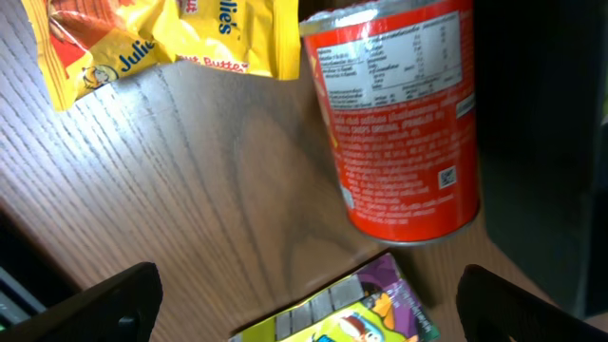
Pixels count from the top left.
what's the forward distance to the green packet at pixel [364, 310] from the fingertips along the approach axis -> about 73 millimeters
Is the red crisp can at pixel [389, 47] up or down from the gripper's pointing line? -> up
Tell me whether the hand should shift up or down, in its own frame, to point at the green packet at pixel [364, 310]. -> down
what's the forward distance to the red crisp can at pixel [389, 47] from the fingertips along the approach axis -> about 44 millimeters
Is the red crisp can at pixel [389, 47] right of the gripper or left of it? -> right
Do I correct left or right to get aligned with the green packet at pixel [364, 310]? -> right
